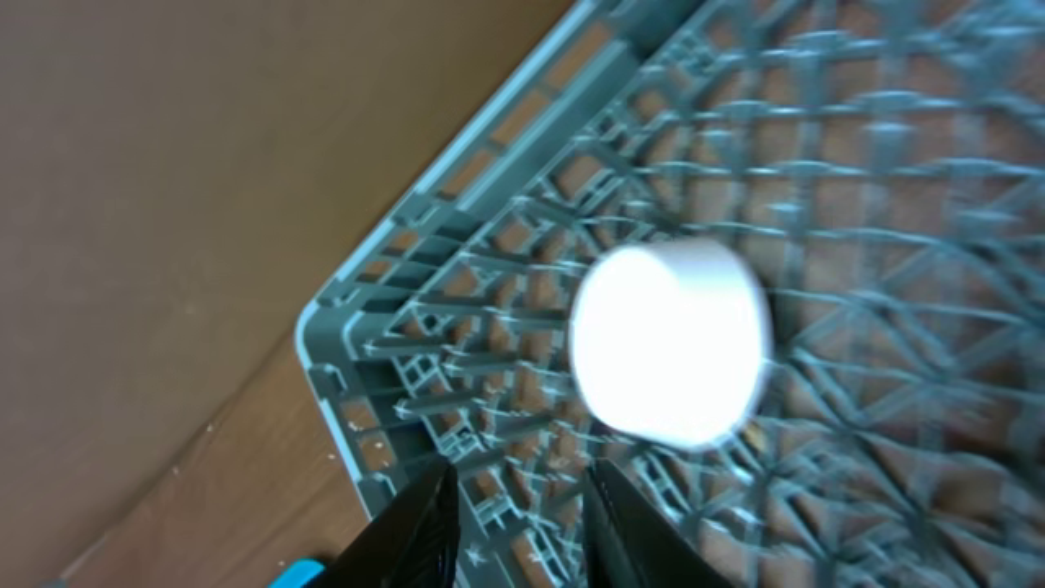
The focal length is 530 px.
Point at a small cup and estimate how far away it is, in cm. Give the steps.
Pixel: (670, 317)
Opposite edges: (671, 242), (671, 445)
Size in pixels = 445 - 242 = 203 px
True size ≈ 10.7 cm
Depth = focal length × true size / size in pixels = 530 × 10.7 / 203 = 27.9 cm
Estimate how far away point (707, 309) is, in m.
0.263
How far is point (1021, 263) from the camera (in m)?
0.270
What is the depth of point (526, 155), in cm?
37.6
